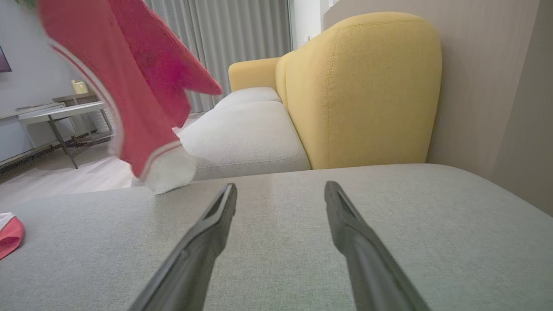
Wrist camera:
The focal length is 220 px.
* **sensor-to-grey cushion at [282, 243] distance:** 0.9ft.
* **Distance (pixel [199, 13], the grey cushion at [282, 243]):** 12.8ft.
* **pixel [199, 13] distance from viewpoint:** 10.8ft.
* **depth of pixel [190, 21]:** 10.9ft.
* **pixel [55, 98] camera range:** 7.7ft.
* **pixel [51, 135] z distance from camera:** 7.0ft.
